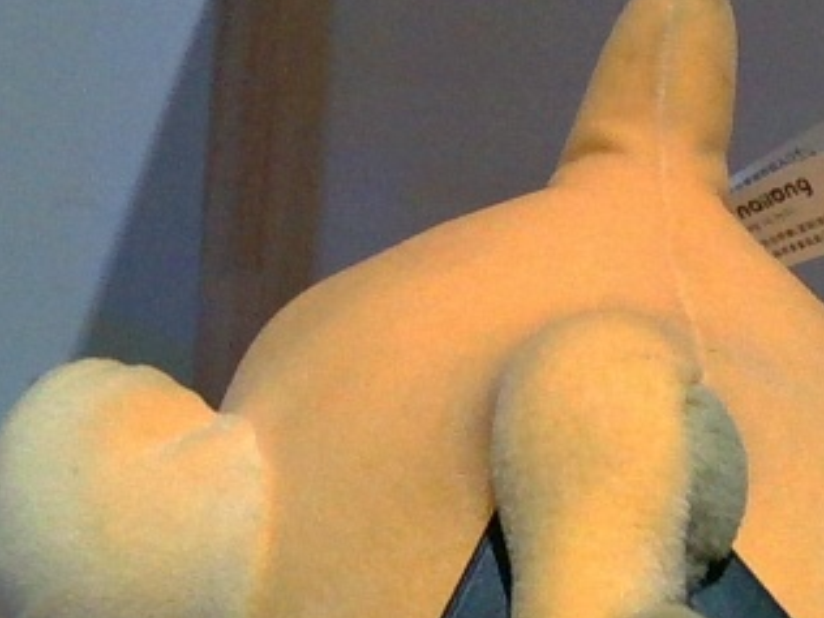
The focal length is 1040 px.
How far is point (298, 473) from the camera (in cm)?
12.5
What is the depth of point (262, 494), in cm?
12.6
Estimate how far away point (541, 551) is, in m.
0.07
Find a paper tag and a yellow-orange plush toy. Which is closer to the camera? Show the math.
Paper tag: at (799, 215), depth ~ 20.5 cm
Yellow-orange plush toy: at (627, 389), depth ~ 8.2 cm
Comparison: 8.2 < 20.5
Closer to the camera: yellow-orange plush toy
